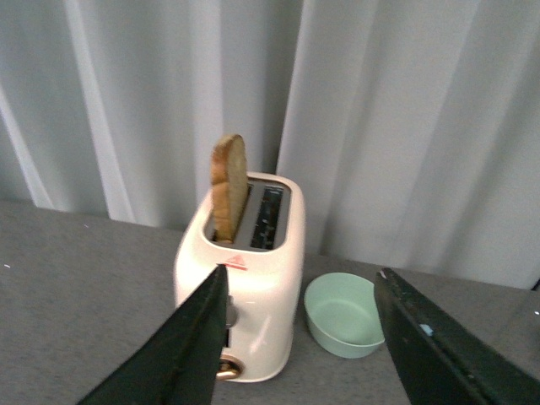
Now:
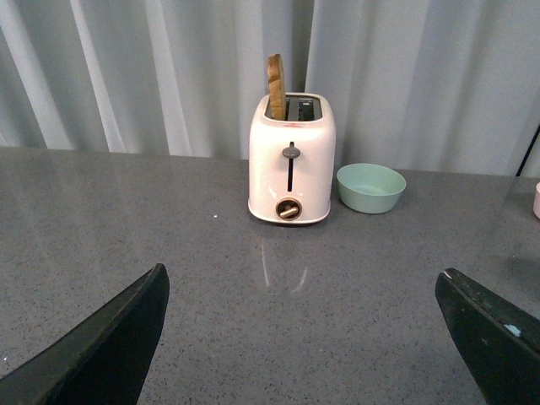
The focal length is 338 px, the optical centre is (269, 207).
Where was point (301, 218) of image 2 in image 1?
[244, 377]
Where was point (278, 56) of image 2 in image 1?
[231, 143]
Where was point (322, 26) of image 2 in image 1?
[304, 93]
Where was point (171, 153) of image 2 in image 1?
[110, 214]
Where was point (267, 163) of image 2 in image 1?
hidden
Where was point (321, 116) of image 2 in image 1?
[283, 240]
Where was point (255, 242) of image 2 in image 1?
out of view
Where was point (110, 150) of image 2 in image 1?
[36, 204]
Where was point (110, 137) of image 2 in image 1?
[34, 191]
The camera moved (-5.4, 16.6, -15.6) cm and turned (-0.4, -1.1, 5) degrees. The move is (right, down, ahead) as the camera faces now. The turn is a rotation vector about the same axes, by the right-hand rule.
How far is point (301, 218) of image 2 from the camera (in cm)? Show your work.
Same point in image 1: (244, 377)
Lens distortion: small
Without the rotation = (244, 377) rotated by (0.4, 1.1, -5) degrees = (265, 375)
Shift in y = 375 − 218 = 157 px
Pixels from centre = 375 − 207 = 168 px
Depth = (focal length × move down − pixels from centre × move ahead) ÷ shift = (338 × 16.6 − 168 × (-15.6)) ÷ 157 = (5610.8 − (-2620.8)) ÷ 157 = 8231.6 ÷ 157 = 52.4 cm
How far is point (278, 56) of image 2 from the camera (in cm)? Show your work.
Same point in image 1: (231, 143)
Lens distortion: small
Without the rotation = (231, 143) rotated by (0.4, 1.1, -5) degrees = (232, 144)
Shift in y = 144 − 56 = 88 px
Pixels from centre = 144 − 207 = -63 px
Depth = (focal length × move down − pixels from centre × move ahead) ÷ shift = (338 × 16.6 − (-63) × (-15.6)) ÷ 88 = (5610.8 − 982.8) ÷ 88 = 4628 ÷ 88 = 52.6 cm
